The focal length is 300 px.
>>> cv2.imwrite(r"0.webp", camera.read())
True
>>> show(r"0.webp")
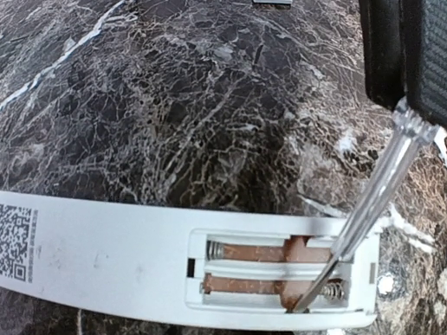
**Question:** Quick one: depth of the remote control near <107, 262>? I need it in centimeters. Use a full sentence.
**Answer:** The estimated depth of the remote control near <107, 262> from the camera is 8.1 cm.

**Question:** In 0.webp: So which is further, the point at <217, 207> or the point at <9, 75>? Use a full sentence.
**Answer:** In terms of distance to the camera, between the point at <217, 207> and the point at <9, 75> the larger belongs to the point at <9, 75>.

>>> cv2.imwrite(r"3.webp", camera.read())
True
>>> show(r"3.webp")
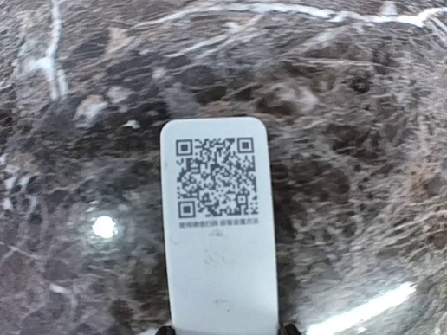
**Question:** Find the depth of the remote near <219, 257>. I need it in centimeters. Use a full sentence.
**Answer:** Measured from the camera, the remote near <219, 257> is 9.1 cm away.

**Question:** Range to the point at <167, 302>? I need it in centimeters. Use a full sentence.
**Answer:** Along the camera's viewing axis, the point at <167, 302> is 11.0 cm out.

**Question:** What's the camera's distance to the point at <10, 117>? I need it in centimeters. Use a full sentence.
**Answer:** The depth of the point at <10, 117> is 12.4 cm.

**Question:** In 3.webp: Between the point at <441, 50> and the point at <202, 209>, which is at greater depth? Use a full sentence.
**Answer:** For the point at <441, 50> versus the point at <202, 209>, the deeper object is the point at <441, 50>.

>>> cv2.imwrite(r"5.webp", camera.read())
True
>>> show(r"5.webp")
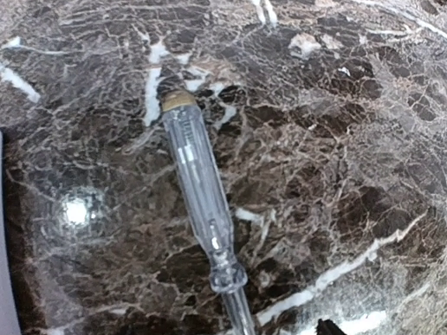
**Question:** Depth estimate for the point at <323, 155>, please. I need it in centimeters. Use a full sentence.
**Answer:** The camera sees the point at <323, 155> at a depth of 11.9 cm.

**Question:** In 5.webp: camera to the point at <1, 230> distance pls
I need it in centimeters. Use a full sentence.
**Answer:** The camera is separated from the point at <1, 230> by 9.7 cm.

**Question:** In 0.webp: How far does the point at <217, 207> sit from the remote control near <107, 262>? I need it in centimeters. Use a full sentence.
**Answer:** From the remote control near <107, 262> to the point at <217, 207> it is 4.9 cm.

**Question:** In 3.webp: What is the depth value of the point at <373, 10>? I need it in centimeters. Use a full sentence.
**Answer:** Looking through the camera, the point at <373, 10> is about 12.3 cm away.

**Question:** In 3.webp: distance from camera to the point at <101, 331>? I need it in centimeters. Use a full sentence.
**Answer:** Measured from the camera, the point at <101, 331> is 10.9 cm away.

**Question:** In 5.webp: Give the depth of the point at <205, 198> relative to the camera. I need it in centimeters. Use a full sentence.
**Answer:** The point at <205, 198> has a depth from the camera of 11.0 cm.

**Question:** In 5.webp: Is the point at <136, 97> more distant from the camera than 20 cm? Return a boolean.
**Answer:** False

